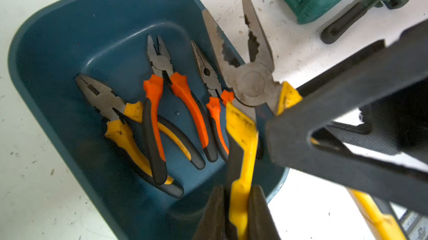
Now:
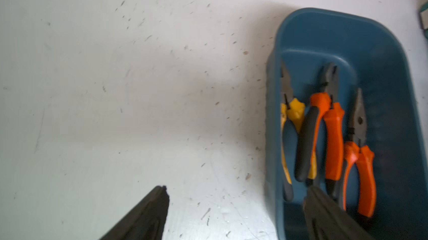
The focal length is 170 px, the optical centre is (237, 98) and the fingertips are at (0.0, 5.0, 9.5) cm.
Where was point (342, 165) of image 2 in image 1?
[208, 126]
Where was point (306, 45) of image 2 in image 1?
[107, 38]
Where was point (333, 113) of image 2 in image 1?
[175, 87]
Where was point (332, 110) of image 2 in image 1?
[173, 85]
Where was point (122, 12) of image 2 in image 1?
out of view
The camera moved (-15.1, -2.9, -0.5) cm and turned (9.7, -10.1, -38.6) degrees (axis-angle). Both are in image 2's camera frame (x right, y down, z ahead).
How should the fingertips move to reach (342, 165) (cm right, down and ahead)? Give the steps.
Match in image 1: (208, 126)
Lens distortion: small
Without the rotation = (208, 126) rotated by (-9.7, 10.1, 38.6) degrees = (215, 138)
Parallax in x = 215 - 342 = -127 px
Pixels from centre = 215 - 237 = -22 px
Depth = (focal length * move right - pixels from centre * move ahead) / parallax = (170 * (-15.1) - (-22) * (-0.5)) / (-127) = (-2567 - 11) / (-127) = -2578 / (-127) = 20.3 cm
Right of the camera: about 12.6 cm
Down from the camera: about 7.6 cm
From the fingertips = (right, down, depth) - fingertips = (12.6, 7.6, 20.3) - (0.0, 5.0, 9.5) = (12.6, 2.6, 10.8) cm
Is that point where the fingertips would close? no
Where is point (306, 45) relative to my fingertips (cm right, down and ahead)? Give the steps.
Match in image 1: (107, 38)
Lens distortion: small
Without the rotation = (107, 38) rotated by (-9.7, 10.1, 38.6) degrees = (200, 22)
Parallax in x = 200 - 306 = -106 px
Pixels from centre = 200 - 237 = -37 px
Depth = (focal length * move right - pixels from centre * move ahead) / parallax = (170 * (-15.1) - (-37) * (-0.5)) / (-106) = (-2567 - 18.5) / (-106) = -2585.5 / (-106) = 24.4 cm
Right of the camera: about 10.0 cm
Down from the camera: about -7.2 cm
From the fingertips = (right, down, depth) - fingertips = (10.0, -7.2, 24.4) - (0.0, 5.0, 9.5) = (10.0, -12.2, 14.9) cm
Is that point where the fingertips would close? no
